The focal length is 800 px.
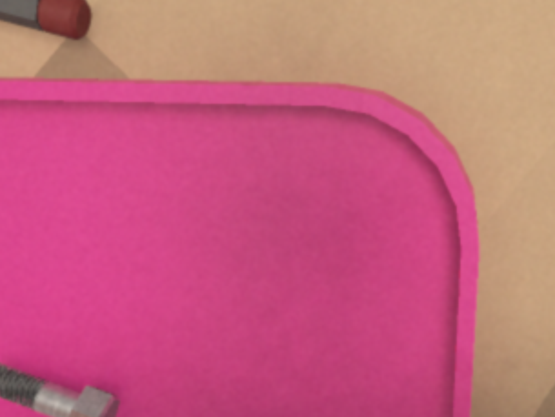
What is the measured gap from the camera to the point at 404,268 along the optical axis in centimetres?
17.8

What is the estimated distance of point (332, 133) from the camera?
17.6 centimetres

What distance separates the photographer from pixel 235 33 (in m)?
0.180

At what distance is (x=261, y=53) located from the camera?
0.588 ft

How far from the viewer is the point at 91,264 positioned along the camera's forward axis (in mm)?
196

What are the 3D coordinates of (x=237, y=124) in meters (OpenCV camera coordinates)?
(-0.009, -0.018, 0.180)

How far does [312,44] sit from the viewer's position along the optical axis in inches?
6.94

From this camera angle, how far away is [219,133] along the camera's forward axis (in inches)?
7.16

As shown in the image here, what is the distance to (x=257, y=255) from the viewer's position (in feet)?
0.609
